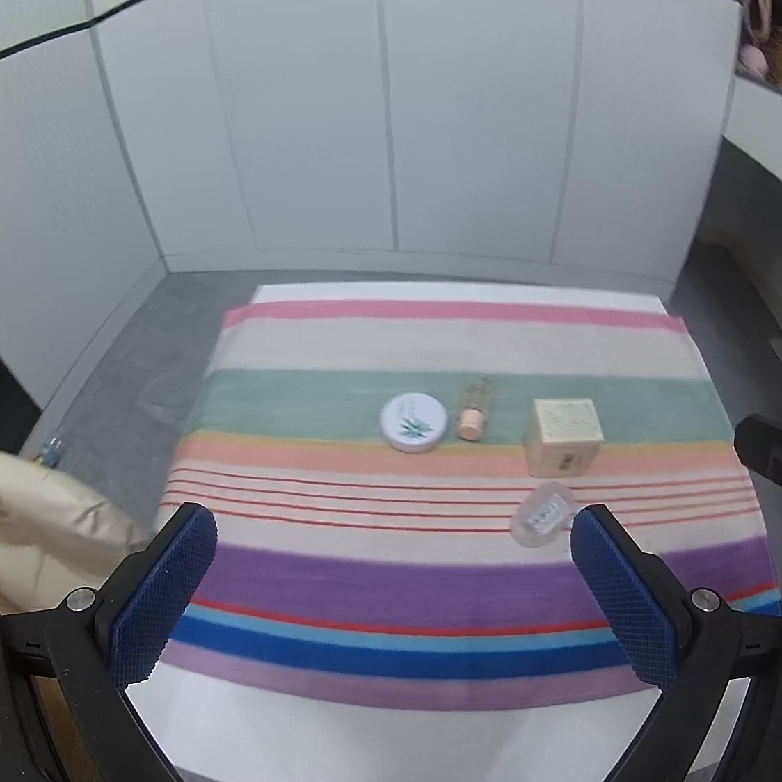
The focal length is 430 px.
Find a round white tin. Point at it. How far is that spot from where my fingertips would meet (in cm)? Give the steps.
Where the fingertips would meet: pixel (392, 496), depth: about 13.1 cm
Round white tin: pixel (414, 423), depth: about 36.7 cm
Forward = object depth - fingertip depth = 36.7 - 13.1 = 23.6 cm
Right of the fingertips: about 1.8 cm
Down from the fingertips: about -0.2 cm
Distance = sqrt(forward^2 + right^2 + down^2) = sqrt(23.6^2 + 1.8^2 + (-0.2)^2) = 23.7 cm
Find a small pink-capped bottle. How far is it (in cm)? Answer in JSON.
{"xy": [474, 407], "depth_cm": 36.8}
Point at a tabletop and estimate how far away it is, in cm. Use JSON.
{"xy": [369, 737], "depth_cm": 21.5}
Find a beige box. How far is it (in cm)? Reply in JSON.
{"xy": [565, 437], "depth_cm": 30.6}
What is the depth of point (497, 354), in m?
0.439
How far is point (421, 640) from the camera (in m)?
0.262
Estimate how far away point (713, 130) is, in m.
0.734
